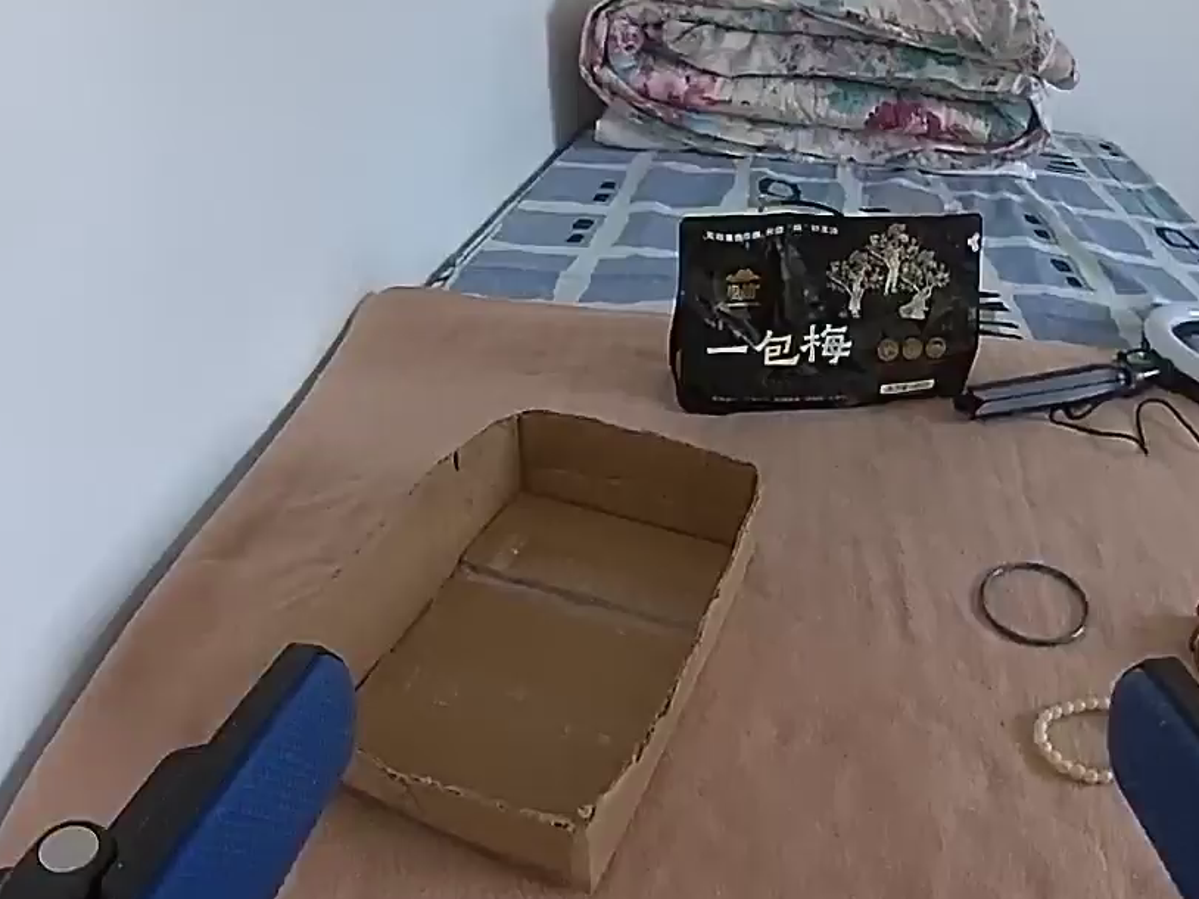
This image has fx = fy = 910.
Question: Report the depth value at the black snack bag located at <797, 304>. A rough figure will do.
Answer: 67 cm.

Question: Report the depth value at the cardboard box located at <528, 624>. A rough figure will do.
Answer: 48 cm.

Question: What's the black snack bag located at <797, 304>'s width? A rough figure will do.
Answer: 15 cm.

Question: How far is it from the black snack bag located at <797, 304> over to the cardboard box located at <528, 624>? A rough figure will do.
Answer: 32 cm.

